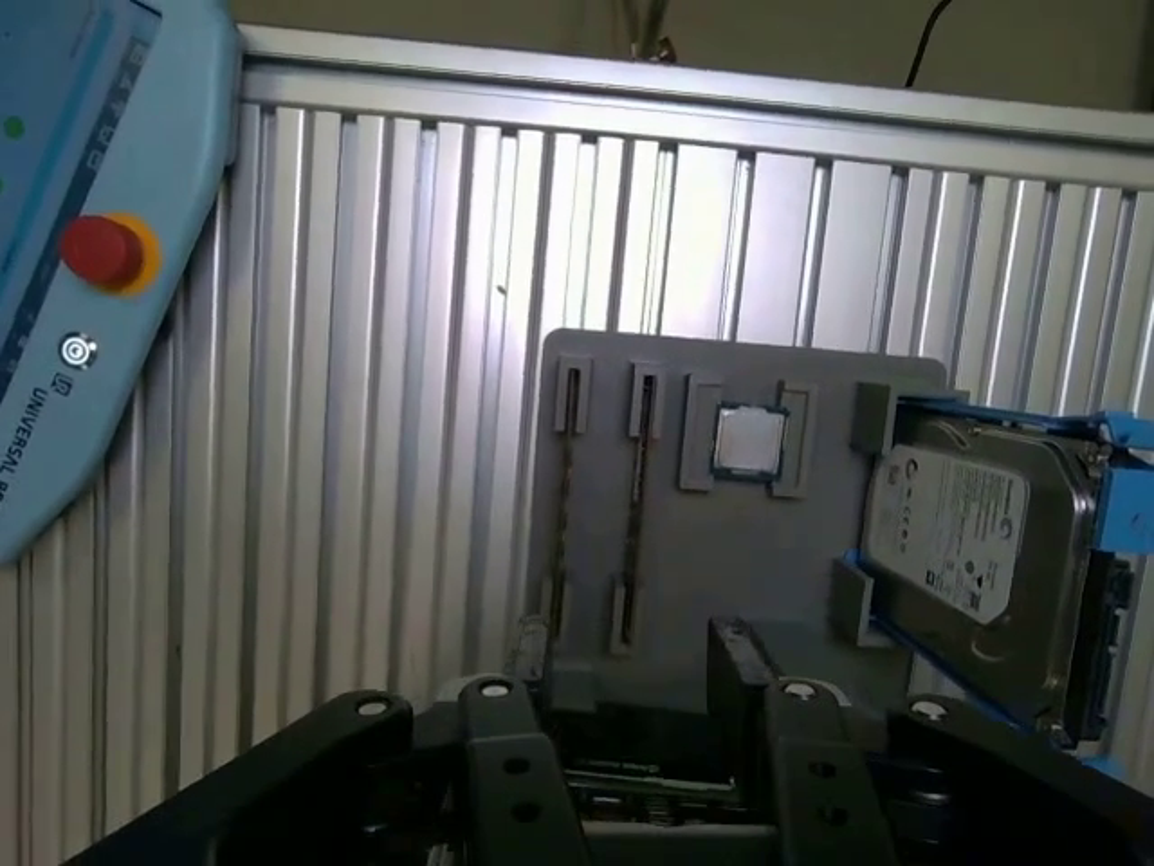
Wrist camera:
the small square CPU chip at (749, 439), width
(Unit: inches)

1.3

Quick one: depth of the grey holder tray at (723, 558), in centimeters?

37.1

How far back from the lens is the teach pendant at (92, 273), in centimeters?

30.8

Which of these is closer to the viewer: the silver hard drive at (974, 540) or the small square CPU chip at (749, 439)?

silver hard drive

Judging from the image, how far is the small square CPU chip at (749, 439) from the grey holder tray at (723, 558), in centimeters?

6.5

